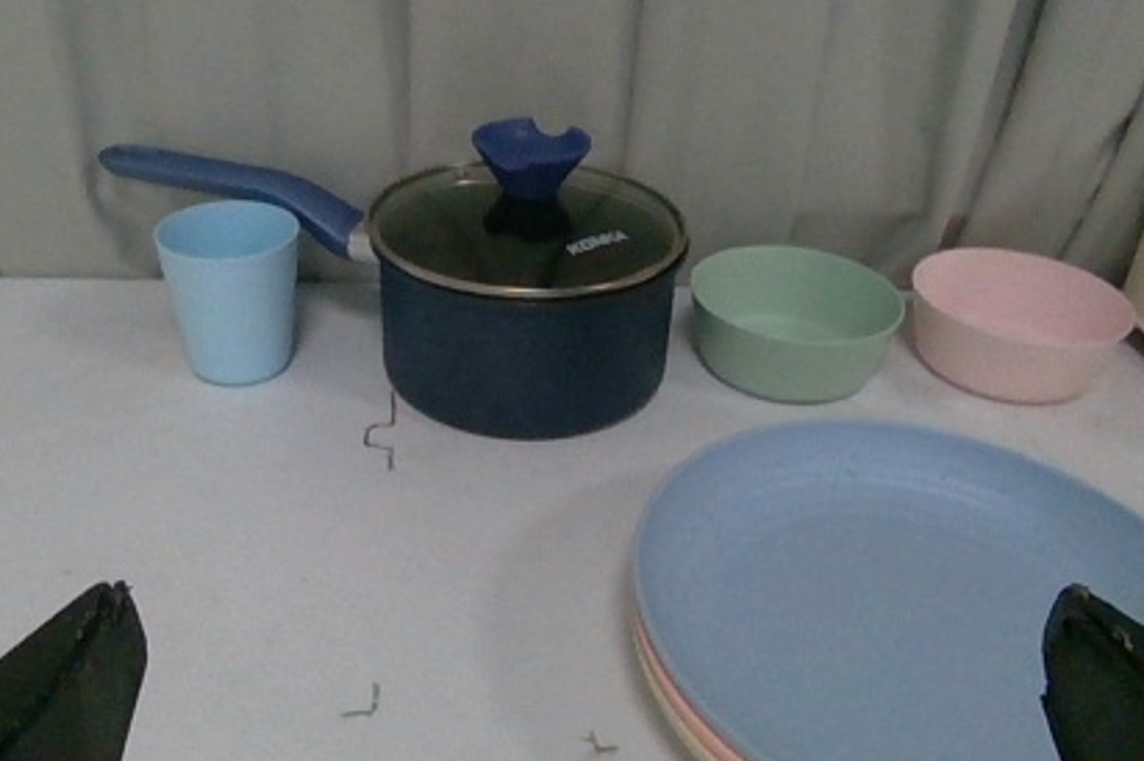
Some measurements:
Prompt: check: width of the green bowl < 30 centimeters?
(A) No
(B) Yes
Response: B

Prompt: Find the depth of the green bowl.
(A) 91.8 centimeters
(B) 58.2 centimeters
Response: B

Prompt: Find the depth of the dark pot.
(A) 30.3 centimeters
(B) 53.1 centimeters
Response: B

